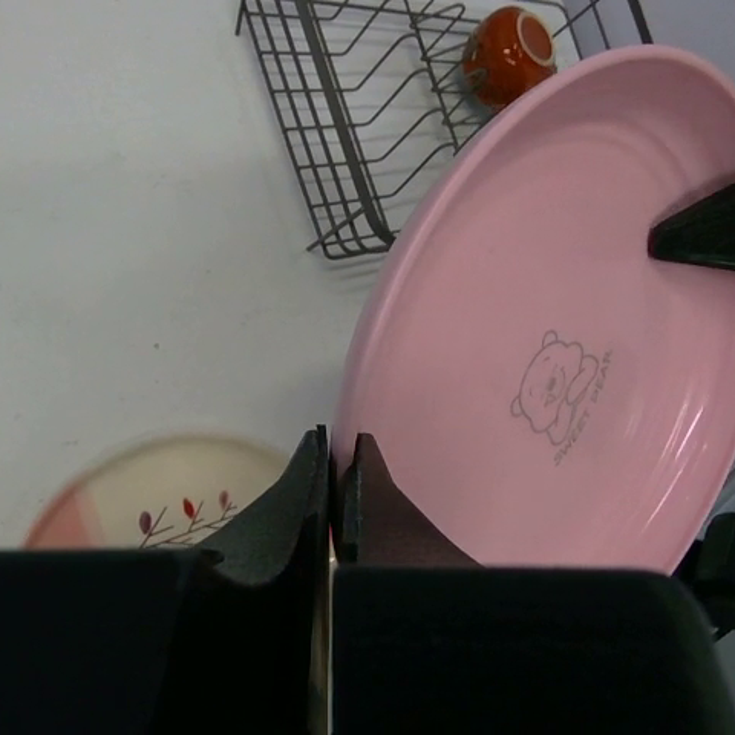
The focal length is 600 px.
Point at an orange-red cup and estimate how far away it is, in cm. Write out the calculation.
Pixel: (509, 52)
Edge pixels: (465, 82), (546, 27)
Span in pixels = √((546 - 465)² + (82 - 27)²) = 98 px
Real span ≈ 8.4 cm
Distance = focal length · real span / span in pixels = 600 · 8.4 / 98 = 51.4 cm
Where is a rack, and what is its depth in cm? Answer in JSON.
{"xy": [343, 138], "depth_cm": 36.5}
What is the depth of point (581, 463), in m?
0.21
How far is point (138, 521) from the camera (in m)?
0.35
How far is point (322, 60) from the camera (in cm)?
36.7
